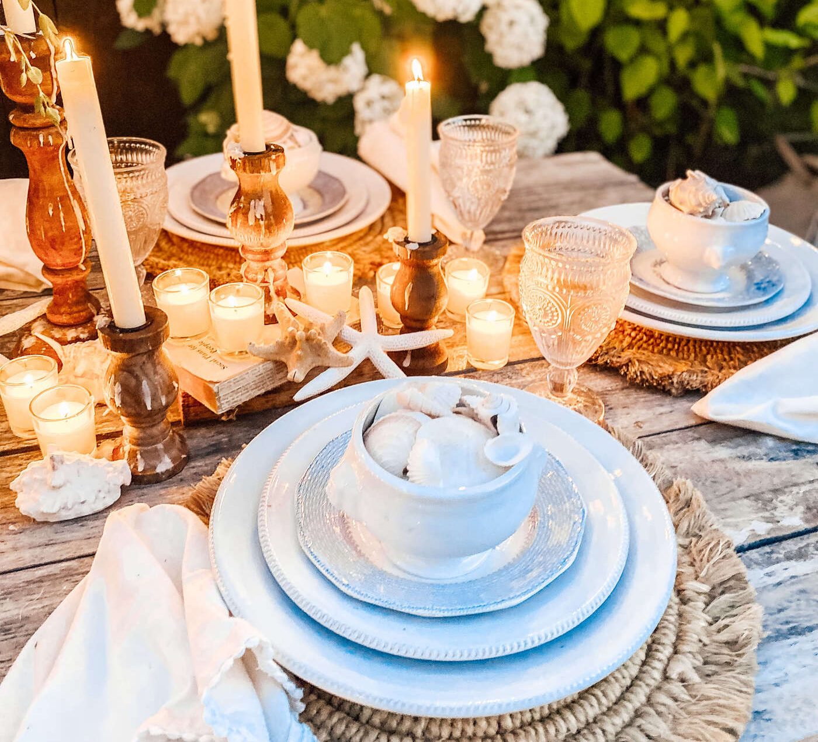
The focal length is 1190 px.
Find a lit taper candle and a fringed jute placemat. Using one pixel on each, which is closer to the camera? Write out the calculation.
Lit taper candle: pixel (100, 186), depth ≈ 80.6 cm
Fringed jute placemat: pixel (641, 688), depth ≈ 72.1 cm
Compare the depths: 72.1 < 80.6
Closer to the camera: fringed jute placemat
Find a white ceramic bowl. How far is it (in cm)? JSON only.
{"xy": [432, 511], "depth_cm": 68.9}
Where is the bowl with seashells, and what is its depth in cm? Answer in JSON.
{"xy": [439, 475], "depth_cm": 69.0}
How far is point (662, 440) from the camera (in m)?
0.951
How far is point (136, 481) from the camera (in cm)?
89.2
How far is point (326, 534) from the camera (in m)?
0.760
